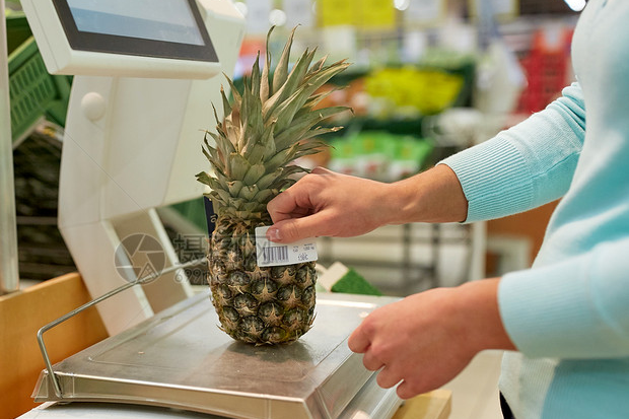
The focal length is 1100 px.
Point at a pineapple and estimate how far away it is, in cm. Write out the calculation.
Pixel: (249, 190)
Edges: (249, 342), (270, 31)
Size in pixels = √((270 − 249)² + (342 − 31)²) = 312 px
True size ≈ 31.6 cm
Distance = focal length × true size ÷ size in pixels = 1100 × 31.6 ÷ 312 = 111.4 cm
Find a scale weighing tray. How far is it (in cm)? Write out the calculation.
Pixel: (224, 368)
Edges: (42, 371), (370, 371)
Size in pixels = 370 − 42 = 328 px
True size ≈ 32.3 cm
Distance = focal length × true size ÷ size in pixels = 1100 × 32.3 ÷ 328 = 108.3 cm
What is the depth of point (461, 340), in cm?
90.8
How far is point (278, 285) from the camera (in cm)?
111.0
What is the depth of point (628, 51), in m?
0.870
